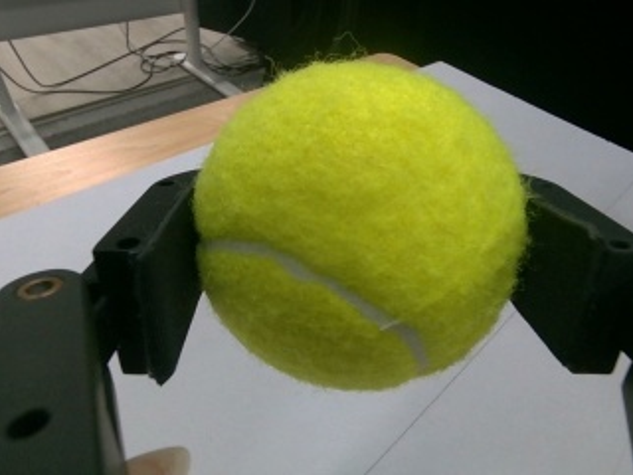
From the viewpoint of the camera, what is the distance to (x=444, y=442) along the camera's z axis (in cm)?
23.6

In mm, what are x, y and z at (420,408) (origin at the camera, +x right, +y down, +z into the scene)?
(60, 100, 248)

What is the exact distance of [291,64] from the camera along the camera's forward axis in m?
1.920

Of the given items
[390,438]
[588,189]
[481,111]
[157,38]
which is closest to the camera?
[390,438]

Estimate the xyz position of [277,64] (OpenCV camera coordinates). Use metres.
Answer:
(-0.178, -0.798, 1.977)

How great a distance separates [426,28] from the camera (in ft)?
4.565

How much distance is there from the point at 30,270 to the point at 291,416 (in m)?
0.198

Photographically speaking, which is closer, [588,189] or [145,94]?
[588,189]

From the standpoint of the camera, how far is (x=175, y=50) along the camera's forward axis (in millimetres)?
2177

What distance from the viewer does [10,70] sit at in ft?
6.166

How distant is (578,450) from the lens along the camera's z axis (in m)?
0.241

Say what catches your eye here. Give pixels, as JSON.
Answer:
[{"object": "ball", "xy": [361, 224]}]

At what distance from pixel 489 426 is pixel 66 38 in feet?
8.550

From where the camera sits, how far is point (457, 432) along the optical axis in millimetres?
241

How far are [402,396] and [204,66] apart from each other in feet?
6.801

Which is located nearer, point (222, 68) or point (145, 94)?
point (145, 94)

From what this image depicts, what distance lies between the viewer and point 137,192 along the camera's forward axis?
0.351m

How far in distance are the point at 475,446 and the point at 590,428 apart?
7.6 centimetres
